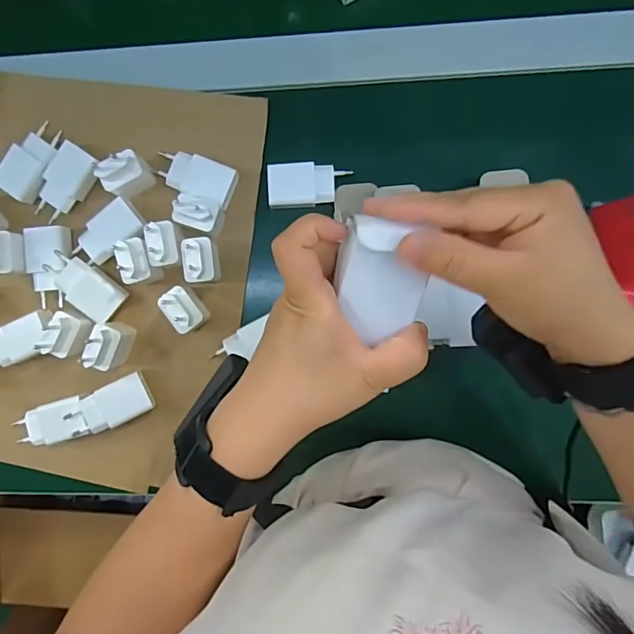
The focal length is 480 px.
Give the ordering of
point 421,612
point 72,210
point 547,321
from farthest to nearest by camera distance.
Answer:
point 72,210 > point 547,321 > point 421,612

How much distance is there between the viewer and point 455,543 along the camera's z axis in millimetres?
247

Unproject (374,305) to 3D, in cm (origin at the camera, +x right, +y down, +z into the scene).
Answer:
(2.9, -0.7, 25.5)

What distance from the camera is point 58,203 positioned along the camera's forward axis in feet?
1.431

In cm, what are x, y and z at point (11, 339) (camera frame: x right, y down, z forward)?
(-30.0, 2.1, 43.6)

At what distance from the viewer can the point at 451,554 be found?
0.238 meters

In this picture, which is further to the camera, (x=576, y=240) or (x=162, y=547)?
(x=162, y=547)

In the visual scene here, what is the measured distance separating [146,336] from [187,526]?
0.755 ft

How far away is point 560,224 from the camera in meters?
0.218

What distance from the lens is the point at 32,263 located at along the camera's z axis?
43.1 centimetres

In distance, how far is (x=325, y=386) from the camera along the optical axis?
24.8cm

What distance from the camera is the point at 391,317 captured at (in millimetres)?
258

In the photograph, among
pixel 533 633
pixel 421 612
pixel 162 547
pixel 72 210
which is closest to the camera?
pixel 533 633

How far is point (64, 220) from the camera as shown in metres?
0.442

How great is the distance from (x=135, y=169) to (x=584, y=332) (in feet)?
1.191

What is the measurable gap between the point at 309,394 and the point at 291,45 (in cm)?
36.5

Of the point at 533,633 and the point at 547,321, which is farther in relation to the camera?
the point at 547,321

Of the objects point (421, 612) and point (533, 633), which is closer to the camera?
point (533, 633)

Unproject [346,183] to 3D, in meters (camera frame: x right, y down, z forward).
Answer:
(0.026, -0.127, 0.449)

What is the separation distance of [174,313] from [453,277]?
9.99 inches

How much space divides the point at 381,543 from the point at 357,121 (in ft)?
1.249

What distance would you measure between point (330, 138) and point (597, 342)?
0.328 m

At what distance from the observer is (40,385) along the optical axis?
18.50 inches
